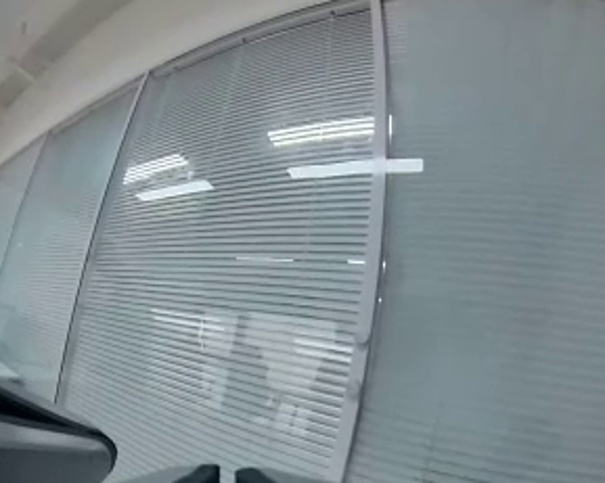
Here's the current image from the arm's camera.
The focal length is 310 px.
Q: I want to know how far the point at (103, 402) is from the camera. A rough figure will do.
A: 82cm
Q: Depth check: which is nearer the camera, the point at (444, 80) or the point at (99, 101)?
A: the point at (444, 80)
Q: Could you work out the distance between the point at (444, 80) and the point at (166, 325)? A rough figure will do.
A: 108cm
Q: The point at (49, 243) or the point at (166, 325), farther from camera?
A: the point at (49, 243)
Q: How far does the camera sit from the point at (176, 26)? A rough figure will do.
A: 161cm
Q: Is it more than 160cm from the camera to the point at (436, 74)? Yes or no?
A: no
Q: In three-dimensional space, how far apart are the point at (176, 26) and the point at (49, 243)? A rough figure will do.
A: 141cm
